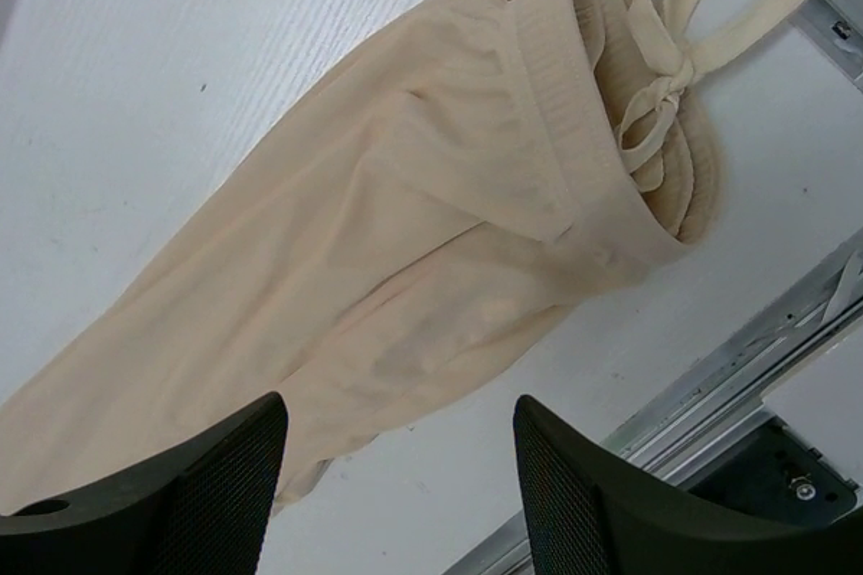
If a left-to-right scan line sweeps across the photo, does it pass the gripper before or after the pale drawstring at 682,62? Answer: Before.
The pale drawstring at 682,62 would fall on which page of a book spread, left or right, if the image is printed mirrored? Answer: Left.
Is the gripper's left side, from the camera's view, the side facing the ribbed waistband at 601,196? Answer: No.
